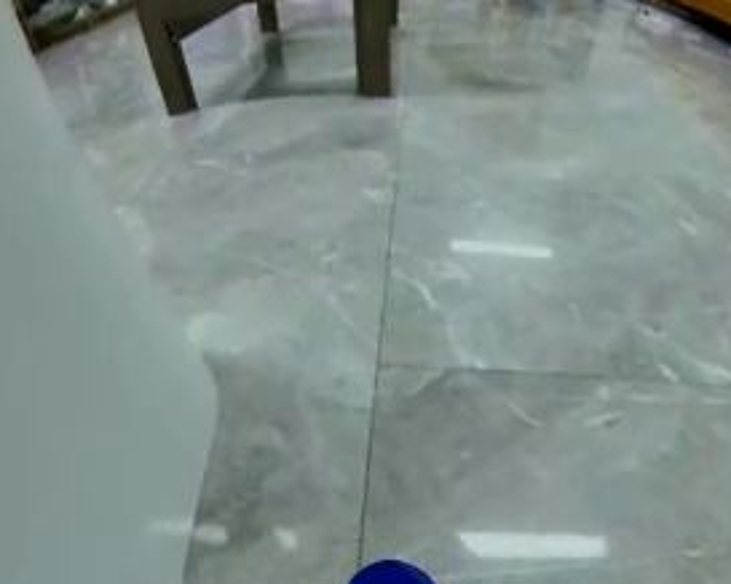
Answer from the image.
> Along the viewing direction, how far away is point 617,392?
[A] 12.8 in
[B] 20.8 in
[A]
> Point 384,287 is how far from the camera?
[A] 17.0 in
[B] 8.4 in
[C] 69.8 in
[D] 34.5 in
[A]
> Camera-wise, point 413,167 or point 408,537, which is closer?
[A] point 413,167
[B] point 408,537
[B]
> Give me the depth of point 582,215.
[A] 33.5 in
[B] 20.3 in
[B]
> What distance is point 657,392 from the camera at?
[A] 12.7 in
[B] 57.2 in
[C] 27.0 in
[A]
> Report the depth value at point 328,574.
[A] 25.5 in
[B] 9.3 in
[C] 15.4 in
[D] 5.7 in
[B]
